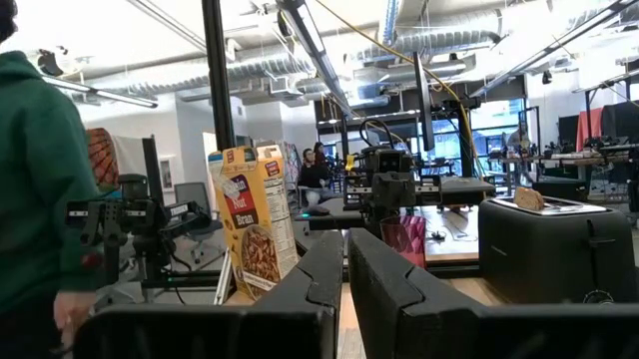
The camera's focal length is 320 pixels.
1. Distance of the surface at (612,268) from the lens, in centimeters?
44 centimeters
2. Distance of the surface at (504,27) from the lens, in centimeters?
435 centimeters
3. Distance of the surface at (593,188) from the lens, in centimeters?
445 centimeters
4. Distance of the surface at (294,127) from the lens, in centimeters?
591 centimeters
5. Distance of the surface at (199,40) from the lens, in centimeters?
428 centimeters
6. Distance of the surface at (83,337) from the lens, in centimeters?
4 centimeters
